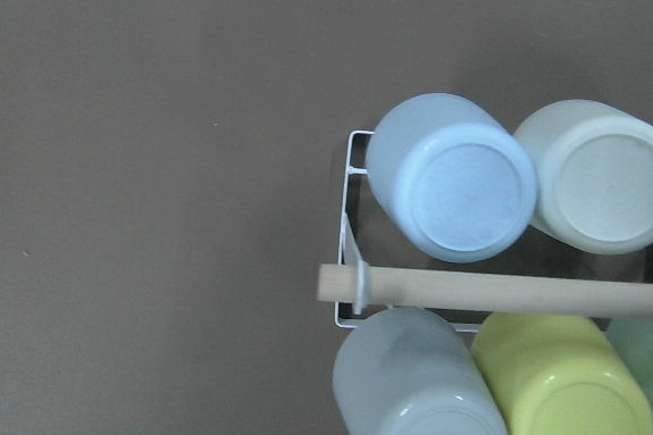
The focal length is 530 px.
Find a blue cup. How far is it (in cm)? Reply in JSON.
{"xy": [460, 180], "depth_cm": 23.6}
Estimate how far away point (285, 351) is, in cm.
36.2
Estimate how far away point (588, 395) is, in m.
0.225
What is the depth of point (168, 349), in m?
0.357
